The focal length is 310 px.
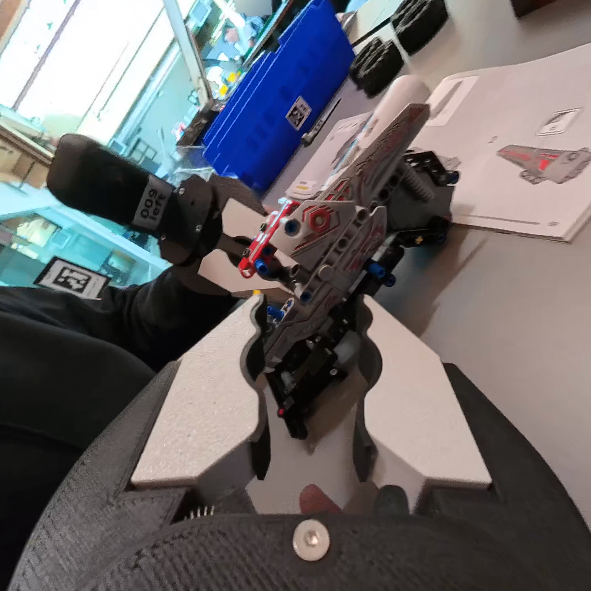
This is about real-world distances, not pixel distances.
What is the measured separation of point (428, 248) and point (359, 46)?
0.57 meters

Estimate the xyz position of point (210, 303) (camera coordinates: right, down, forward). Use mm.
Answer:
(-101, 14, 378)

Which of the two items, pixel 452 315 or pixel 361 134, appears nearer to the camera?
pixel 452 315

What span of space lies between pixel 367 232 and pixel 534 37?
0.22m

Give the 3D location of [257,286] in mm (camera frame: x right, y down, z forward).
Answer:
(-25, -4, 217)

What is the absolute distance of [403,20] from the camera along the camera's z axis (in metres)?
0.40

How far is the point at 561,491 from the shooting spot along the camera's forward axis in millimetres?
54

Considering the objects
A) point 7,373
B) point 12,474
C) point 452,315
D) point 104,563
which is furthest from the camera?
point 7,373

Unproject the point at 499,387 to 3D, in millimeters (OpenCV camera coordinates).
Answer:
(88, 40, 125)

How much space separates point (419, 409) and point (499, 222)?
0.473 feet

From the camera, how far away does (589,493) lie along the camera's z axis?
88 mm

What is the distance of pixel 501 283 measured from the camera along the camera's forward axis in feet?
0.49

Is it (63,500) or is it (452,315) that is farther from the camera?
(452,315)

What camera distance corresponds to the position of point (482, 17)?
308 millimetres

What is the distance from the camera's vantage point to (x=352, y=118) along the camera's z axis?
428 millimetres

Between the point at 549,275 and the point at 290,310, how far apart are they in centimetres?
11.9

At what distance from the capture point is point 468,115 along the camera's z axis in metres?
0.24

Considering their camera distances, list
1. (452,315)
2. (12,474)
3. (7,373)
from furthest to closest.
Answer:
1. (7,373)
2. (12,474)
3. (452,315)

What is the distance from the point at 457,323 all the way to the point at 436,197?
71 millimetres

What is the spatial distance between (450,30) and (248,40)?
4852mm

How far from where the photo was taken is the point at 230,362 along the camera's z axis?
0.09 m

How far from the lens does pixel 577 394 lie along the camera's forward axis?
10.4cm

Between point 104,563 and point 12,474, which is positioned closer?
point 104,563
